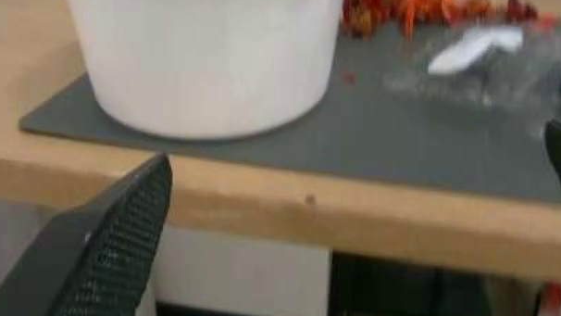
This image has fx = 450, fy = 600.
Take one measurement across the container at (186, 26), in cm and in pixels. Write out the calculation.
Real span ≈ 17.8 cm
Edges: (75, 26), (337, 26)
Span in the image = 337 - 75 = 262 px
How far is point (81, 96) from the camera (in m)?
0.35
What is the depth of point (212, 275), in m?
1.17
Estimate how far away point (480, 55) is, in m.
0.40
